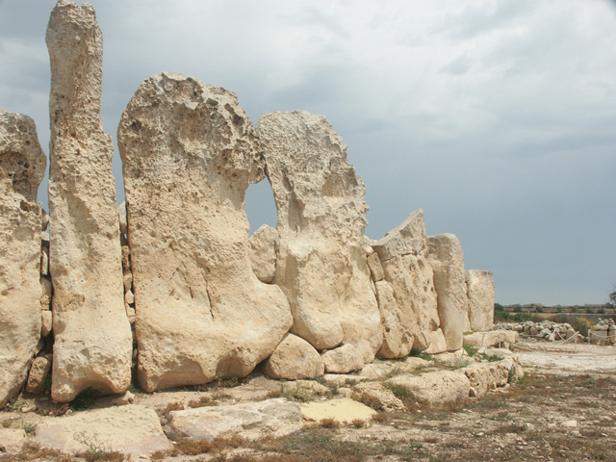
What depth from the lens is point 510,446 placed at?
5.32 meters

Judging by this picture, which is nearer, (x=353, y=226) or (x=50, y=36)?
(x=50, y=36)

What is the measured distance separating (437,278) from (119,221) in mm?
6894

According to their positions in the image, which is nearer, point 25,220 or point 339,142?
point 25,220

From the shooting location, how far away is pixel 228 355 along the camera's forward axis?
6871 mm

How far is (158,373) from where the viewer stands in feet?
20.9

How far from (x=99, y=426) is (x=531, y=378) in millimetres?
7418

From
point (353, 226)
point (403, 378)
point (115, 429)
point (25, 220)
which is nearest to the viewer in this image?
point (115, 429)

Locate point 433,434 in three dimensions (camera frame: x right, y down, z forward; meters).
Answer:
(1.26, 2.04, 5.67)

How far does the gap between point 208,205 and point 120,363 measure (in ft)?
8.02

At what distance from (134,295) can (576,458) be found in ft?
16.0

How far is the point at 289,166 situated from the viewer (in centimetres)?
879

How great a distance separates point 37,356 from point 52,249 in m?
1.13

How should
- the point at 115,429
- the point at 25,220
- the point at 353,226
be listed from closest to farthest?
the point at 115,429 < the point at 25,220 < the point at 353,226

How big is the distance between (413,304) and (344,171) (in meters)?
2.77

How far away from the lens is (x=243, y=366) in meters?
6.97

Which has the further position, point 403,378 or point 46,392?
point 403,378

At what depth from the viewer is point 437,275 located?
11.6m

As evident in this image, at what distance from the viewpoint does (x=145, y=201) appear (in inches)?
275

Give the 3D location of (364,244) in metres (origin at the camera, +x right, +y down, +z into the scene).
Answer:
(0.96, 0.24, 9.60)

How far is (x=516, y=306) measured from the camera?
130 ft

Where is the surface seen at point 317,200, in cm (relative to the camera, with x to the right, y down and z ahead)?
(14, -48, 893)

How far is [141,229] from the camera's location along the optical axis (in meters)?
6.87
